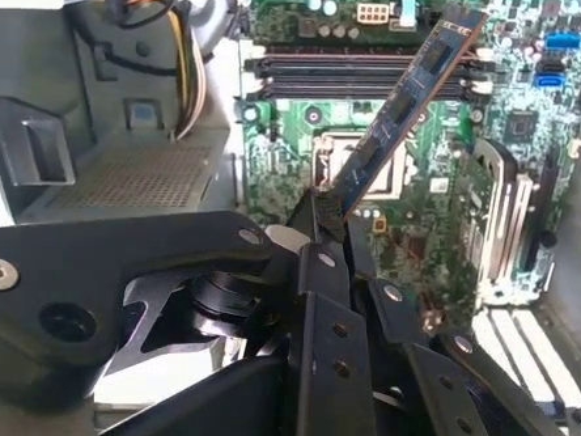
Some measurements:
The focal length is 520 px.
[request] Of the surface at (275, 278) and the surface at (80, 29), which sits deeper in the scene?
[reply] Comparing how far the surface at (275, 278) and the surface at (80, 29) are from the camera, the farther is the surface at (80, 29).
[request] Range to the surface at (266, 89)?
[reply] From where the picture was taken, the surface at (266, 89) is about 34.6 centimetres away.
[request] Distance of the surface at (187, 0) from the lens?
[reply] The distance between the lens and the surface at (187, 0) is 32.9 centimetres.
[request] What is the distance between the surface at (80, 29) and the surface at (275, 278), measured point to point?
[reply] The surface at (80, 29) and the surface at (275, 278) are 30.2 centimetres apart.
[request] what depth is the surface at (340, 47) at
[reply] Seen from the camera, the surface at (340, 47) lies at a depth of 33.6 centimetres.
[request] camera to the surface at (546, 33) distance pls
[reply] The distance from the camera to the surface at (546, 33) is 33.6 centimetres.
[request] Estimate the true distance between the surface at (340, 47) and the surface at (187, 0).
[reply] The actual distance between the surface at (340, 47) and the surface at (187, 0) is close to 9.9 centimetres.
